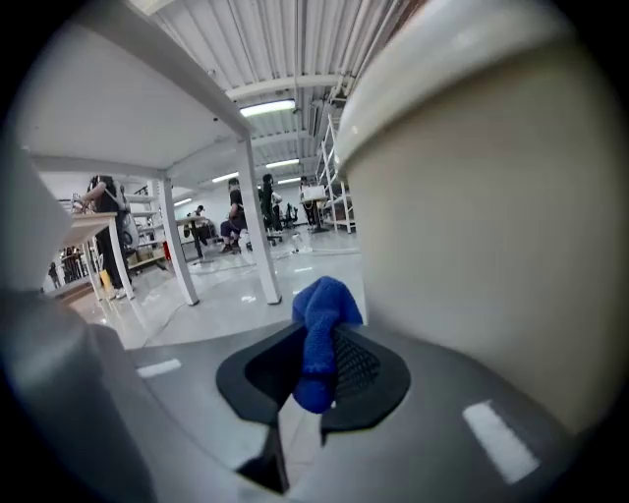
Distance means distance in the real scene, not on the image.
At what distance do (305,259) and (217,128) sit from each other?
983 mm

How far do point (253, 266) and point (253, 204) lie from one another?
0.851 metres

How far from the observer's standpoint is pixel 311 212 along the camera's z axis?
10.786 feet

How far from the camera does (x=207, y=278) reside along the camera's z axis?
1.025 m

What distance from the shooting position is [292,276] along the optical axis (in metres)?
0.870

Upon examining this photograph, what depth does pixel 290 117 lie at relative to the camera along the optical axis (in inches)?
110.19

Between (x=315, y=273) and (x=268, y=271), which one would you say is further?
(x=315, y=273)

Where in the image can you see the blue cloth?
(319, 330)

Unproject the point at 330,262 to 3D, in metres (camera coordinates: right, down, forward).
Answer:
(0.088, 0.113, 1.024)

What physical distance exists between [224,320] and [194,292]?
315 mm

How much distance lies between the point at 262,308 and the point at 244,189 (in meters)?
0.471

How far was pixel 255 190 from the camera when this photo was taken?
0.508 metres

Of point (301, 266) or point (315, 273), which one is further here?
point (301, 266)

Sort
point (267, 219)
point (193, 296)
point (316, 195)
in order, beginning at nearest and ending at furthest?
1. point (193, 296)
2. point (267, 219)
3. point (316, 195)

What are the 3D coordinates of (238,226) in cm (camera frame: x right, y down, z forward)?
(-125.8, -31.9, 216.8)

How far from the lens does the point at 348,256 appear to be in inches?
43.00

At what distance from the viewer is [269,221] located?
2.273 metres

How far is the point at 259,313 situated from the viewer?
530mm
